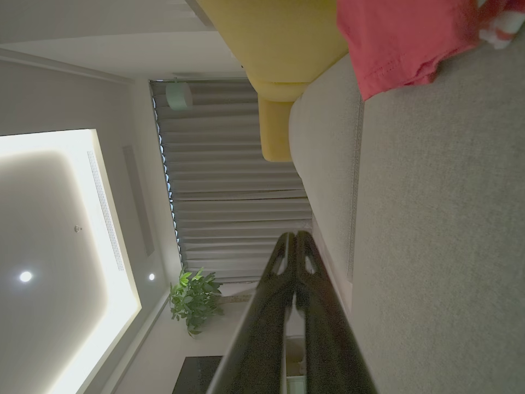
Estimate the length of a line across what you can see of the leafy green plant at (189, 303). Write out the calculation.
True size ≈ 72.6 cm
Endpoints: (172, 318), (216, 281)
Size in pixels = √((216 − 172)² + (318 − 281)²) = 57 px
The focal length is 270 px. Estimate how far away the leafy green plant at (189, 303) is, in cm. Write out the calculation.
Depth = focal length × true size / size in pixels = 270 × 72.6 / 57 = 343.9 cm
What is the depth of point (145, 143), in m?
3.500
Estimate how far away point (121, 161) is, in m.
3.127
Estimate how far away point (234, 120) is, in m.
3.496
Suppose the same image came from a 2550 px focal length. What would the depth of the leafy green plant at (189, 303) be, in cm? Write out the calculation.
Depth = focal length × true size / size in pixels = 2550 × 72.6 / 57 = 3247.9 cm
